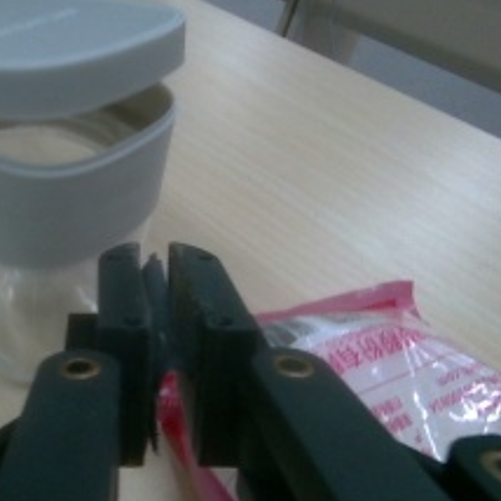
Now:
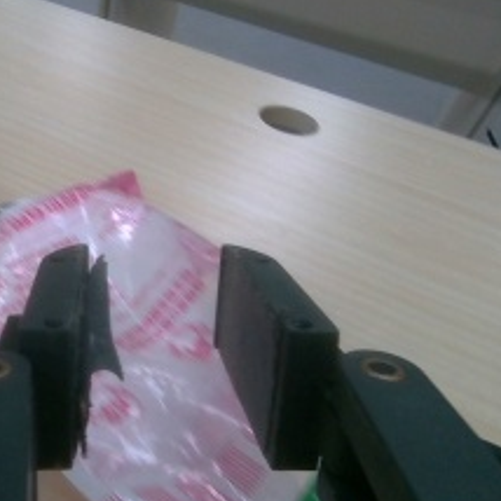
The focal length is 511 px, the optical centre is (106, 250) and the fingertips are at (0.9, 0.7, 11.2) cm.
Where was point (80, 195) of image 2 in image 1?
[397, 329]
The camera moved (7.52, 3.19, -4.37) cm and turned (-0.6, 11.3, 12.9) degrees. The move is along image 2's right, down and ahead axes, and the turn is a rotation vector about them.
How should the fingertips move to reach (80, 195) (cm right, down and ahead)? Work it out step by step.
In image 1: (397, 329)
Lens distortion: small
Without the rotation = (397, 329) rotated by (0.6, -11.3, -12.9) degrees = (285, 267)
Disparity in x = 285 - 80 = 205 px
Pixels from centre = 285 - 106 = 179 px
Depth = (focal length · move right - pixels from centre · move ahead) / disparity = (511 · 7.52 - 179 · (-4.37)) / 205 = (3842.72 - (-782.23)) / 205 = 4624.95 / 205 = 22.6 cm
Right of the camera = (x - centre x) · depth / focal length = (80 - 106) · 22.6 / 511 = -1.1 cm
Down from the camera = (y - centre y) · depth / focal length = (195 - 250) · 22.6 / 511 = -2.4 cm
Offset = (right, down, depth) - fingertips = (-1.1, -2.4, 22.6) - (0.9, 0.7, 11.2) = (-2.0, -3.1, 11.4) cm
Between the fingers? no
